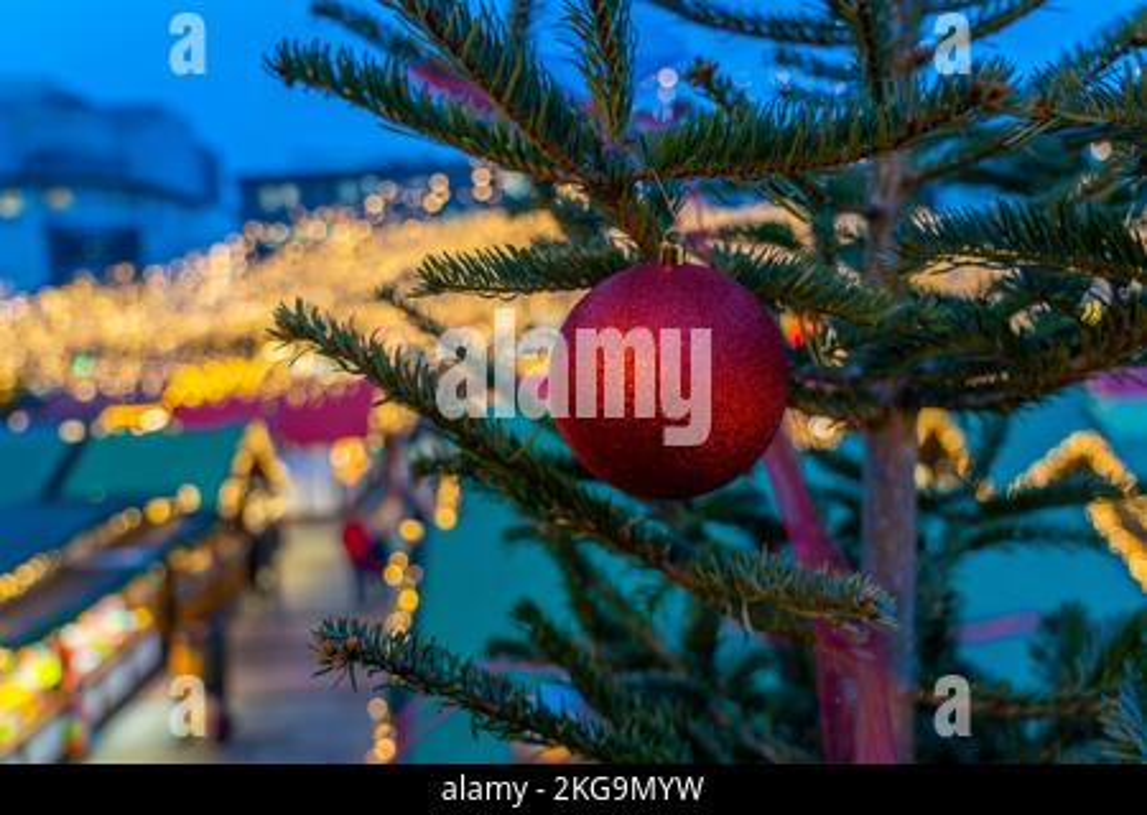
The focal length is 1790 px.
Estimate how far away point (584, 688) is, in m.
0.984
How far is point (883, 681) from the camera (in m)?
0.965
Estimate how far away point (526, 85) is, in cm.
69.7
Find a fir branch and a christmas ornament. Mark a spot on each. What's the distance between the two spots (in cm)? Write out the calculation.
Fir branch: at (480, 694), depth ≈ 84.6 cm
Christmas ornament: at (669, 380), depth ≈ 71.6 cm
Difference in the image plane ≈ 16.8 cm
Depth difference = 84.6 - 71.6 = 13.0 cm
Total distance = √(difference in the image plane² + depth difference²) = √(16.8² + 13.0²) = 21.2 cm
